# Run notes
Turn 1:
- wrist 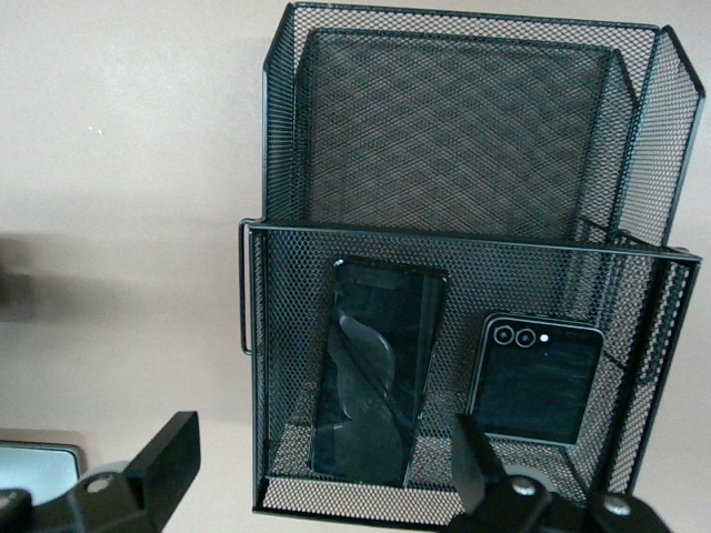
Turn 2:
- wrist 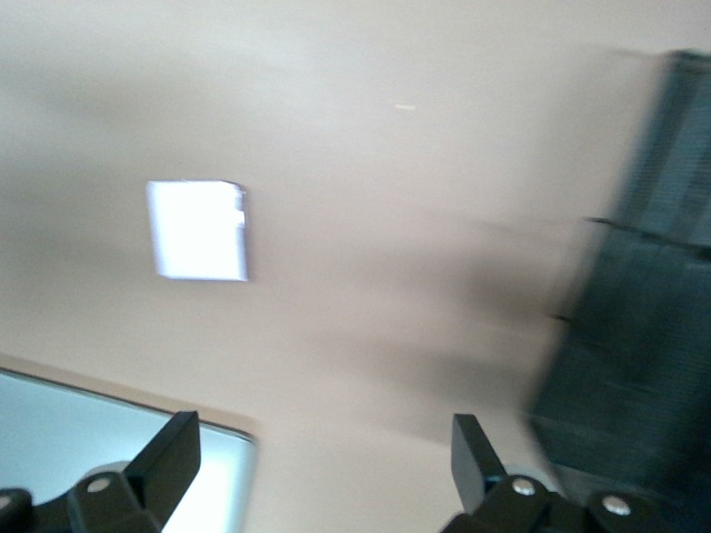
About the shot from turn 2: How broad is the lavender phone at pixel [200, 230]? 0.088 meters
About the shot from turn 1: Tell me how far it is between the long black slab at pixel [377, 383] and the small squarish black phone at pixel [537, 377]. It comes to 0.099 meters.
